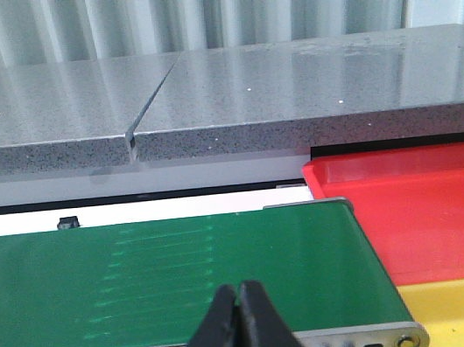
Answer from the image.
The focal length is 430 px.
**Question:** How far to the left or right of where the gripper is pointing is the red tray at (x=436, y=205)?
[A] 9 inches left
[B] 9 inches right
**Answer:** B

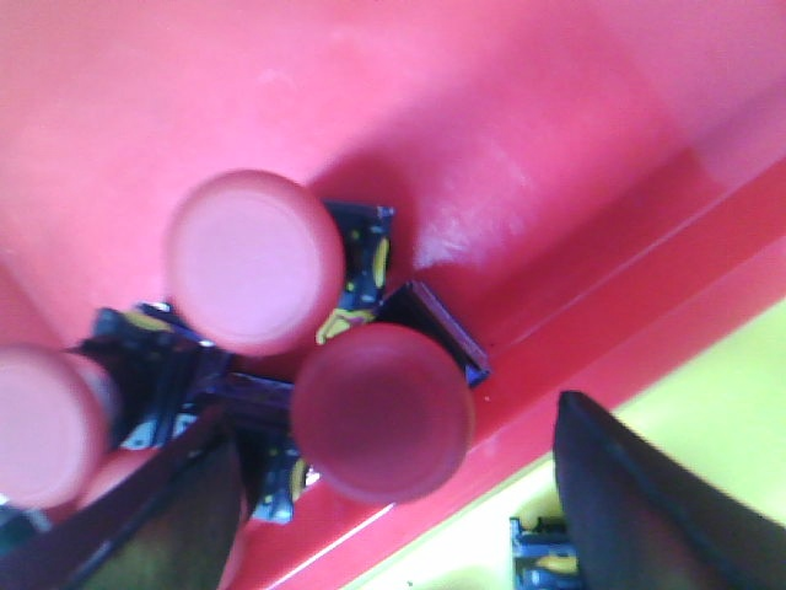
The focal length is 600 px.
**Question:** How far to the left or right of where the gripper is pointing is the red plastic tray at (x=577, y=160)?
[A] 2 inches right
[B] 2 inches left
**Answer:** A

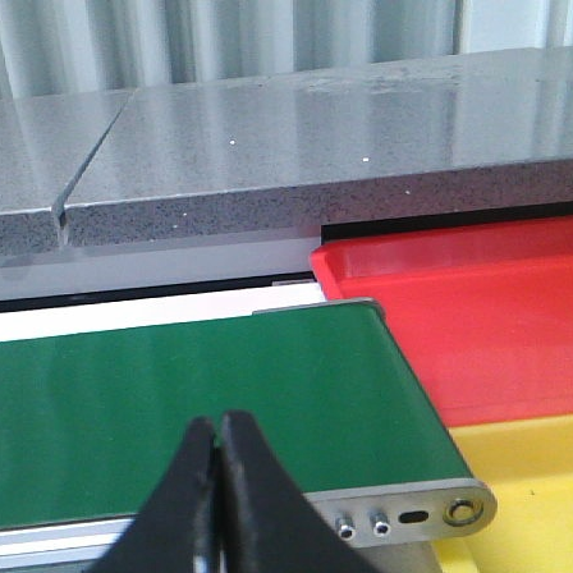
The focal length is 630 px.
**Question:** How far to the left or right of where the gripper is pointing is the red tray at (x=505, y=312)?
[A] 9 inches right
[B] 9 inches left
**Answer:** A

